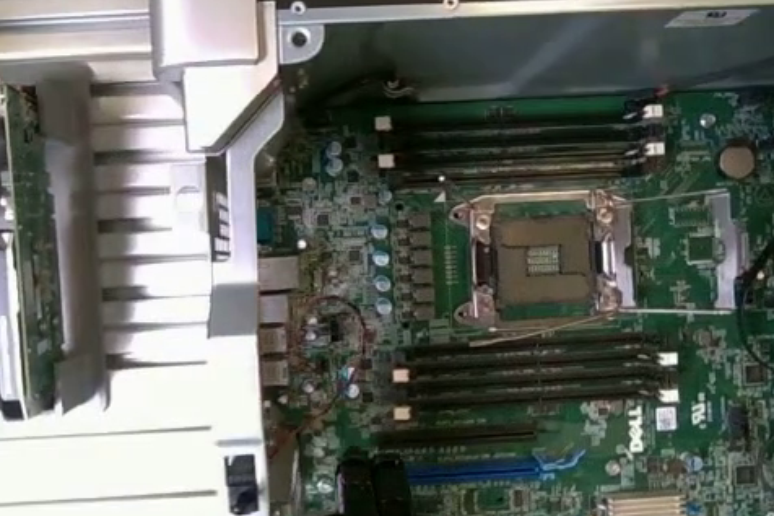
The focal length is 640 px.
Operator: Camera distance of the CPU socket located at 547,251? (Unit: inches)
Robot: 14.1 inches.
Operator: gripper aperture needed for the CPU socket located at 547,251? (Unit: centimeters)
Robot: 8.5 centimeters.
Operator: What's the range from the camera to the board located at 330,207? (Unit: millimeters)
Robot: 359 millimeters.
